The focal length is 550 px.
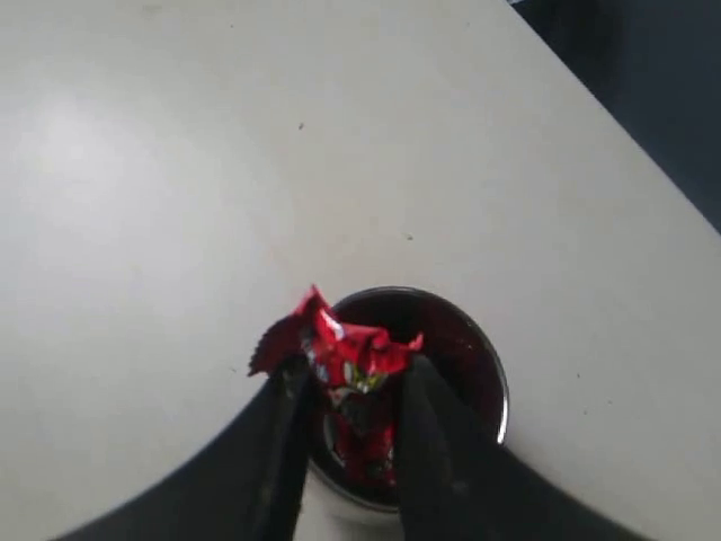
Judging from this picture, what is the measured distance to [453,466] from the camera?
76 millimetres

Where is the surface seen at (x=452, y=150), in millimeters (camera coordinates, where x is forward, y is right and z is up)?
(293, 49, 51)

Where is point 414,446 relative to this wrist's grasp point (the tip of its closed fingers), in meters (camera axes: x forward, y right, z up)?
(-0.020, 0.011, -0.004)

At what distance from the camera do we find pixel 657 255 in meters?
0.271

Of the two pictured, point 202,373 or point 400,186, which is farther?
point 400,186

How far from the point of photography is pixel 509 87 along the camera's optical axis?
311 mm

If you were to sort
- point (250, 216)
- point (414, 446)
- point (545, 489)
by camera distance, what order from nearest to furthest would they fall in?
point (545, 489)
point (414, 446)
point (250, 216)

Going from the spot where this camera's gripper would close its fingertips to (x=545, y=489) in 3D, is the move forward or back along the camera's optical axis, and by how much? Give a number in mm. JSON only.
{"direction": "back", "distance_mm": 49}

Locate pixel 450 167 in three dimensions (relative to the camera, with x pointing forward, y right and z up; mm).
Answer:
(288, 47, 42)

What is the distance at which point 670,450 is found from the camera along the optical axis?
9.21 inches

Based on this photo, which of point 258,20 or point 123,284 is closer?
point 123,284

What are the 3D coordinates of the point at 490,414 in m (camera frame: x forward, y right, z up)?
(0.173, 0.041, -0.052)

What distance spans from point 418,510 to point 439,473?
0.022m

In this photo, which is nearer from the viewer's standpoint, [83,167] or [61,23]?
[83,167]

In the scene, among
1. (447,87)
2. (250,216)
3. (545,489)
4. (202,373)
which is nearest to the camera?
(545,489)

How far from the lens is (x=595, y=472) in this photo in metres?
0.229

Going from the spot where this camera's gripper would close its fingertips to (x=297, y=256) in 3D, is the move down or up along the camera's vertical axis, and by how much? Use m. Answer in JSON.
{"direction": "up", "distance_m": 0.028}

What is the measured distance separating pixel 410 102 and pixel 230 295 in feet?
0.470

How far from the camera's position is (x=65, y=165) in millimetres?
278

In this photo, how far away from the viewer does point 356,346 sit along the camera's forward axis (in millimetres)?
112

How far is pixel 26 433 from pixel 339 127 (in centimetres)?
19.8

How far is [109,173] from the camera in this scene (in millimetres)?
278

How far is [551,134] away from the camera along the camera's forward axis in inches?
11.76

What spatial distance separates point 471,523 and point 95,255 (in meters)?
0.239

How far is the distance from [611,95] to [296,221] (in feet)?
1.873

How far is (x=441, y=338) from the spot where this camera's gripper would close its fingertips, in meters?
0.078

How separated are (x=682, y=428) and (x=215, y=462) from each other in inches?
9.09
